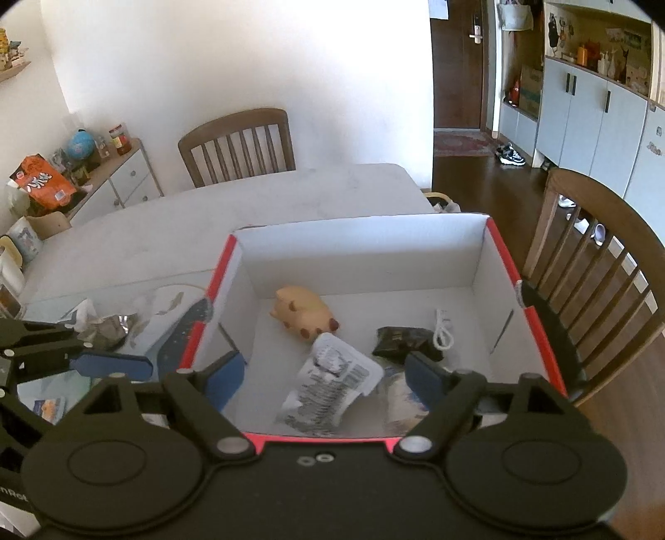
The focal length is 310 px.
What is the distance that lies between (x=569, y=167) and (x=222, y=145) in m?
2.169

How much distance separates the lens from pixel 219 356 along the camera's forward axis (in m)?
0.265

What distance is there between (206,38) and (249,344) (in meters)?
1.186

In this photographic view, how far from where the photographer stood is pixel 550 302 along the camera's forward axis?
2.206 ft

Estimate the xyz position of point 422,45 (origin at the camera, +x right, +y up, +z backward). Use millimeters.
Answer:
(372, 927, -894)

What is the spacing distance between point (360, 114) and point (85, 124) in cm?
129.7

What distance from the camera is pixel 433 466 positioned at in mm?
48

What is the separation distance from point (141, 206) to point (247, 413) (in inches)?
25.24

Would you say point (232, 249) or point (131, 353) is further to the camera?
point (131, 353)

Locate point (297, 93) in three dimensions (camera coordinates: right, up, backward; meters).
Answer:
(-0.112, 0.753, -1.054)

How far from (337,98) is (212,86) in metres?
0.512

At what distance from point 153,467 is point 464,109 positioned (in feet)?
10.657

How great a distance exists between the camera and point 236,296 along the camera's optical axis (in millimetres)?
319

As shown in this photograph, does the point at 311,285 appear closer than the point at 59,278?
Yes

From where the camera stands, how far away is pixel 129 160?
1.048 m

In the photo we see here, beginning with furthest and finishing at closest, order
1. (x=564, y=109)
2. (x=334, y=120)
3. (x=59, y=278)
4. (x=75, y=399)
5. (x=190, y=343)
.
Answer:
(x=564, y=109) > (x=334, y=120) > (x=59, y=278) > (x=75, y=399) > (x=190, y=343)

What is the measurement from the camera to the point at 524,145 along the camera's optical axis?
204.6 centimetres

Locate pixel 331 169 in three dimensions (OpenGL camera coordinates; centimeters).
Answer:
(1.0, 24.1, -62.3)

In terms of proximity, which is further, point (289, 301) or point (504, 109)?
point (504, 109)

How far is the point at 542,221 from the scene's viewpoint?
63.1 cm

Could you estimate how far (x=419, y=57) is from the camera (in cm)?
93.4

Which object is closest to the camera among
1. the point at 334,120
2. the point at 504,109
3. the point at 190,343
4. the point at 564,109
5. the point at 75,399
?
the point at 190,343

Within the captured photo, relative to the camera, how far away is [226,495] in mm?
40
